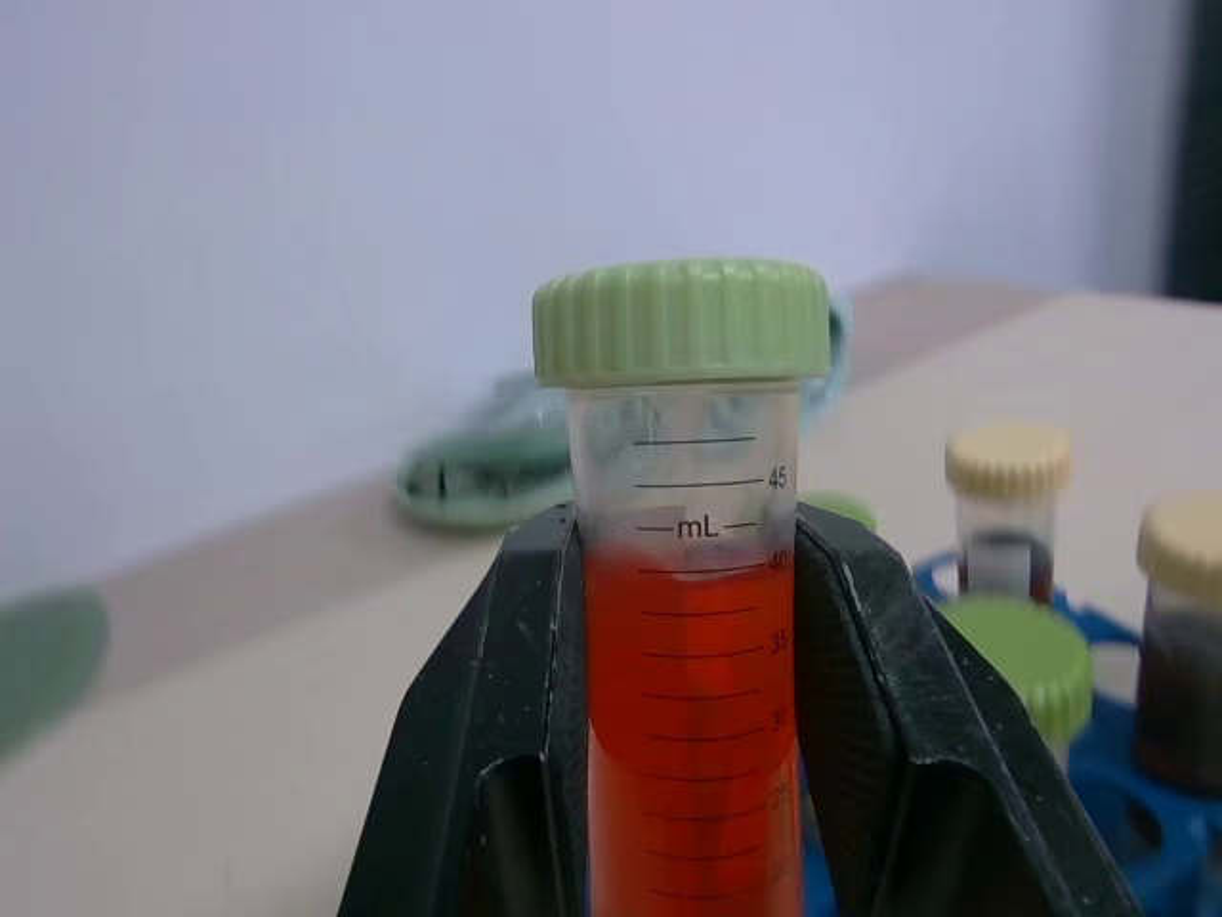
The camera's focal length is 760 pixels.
For a two-finger grasp, how wide is the ribbed matt green cap, in inches?
Approx. 0.5 inches.
How much length does the ribbed matt green cap have, in inches?
Approx. 1.2 inches.
